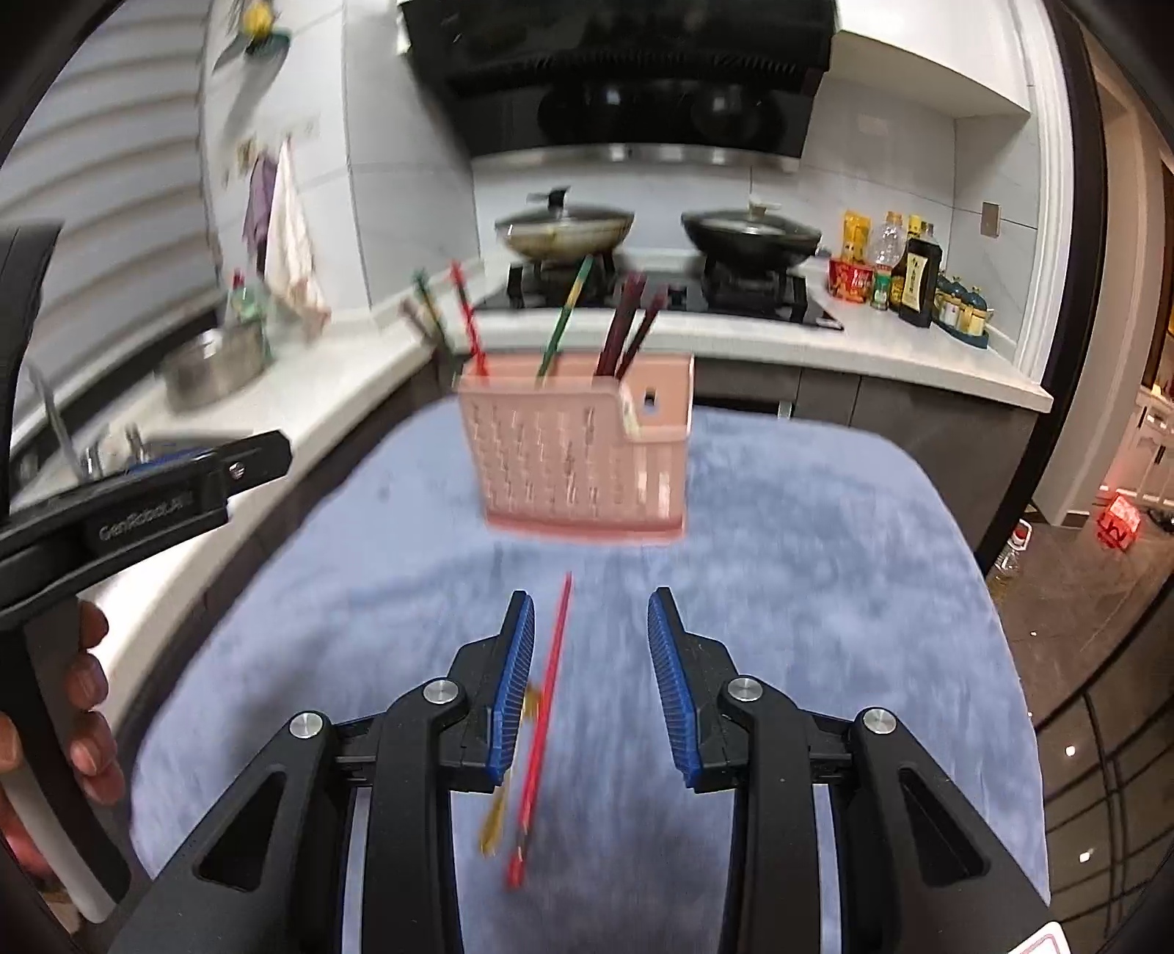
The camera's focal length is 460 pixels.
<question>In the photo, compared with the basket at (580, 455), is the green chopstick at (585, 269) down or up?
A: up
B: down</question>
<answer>A</answer>
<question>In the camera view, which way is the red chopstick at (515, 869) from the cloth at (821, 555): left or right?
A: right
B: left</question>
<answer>B</answer>
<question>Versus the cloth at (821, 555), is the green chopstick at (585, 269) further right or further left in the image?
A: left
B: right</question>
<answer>A</answer>
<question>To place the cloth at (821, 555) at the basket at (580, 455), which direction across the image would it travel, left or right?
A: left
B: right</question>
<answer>A</answer>
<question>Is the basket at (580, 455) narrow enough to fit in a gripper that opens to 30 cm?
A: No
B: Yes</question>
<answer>B</answer>
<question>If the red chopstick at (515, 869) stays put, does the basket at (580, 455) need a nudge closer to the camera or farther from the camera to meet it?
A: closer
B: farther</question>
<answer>A</answer>
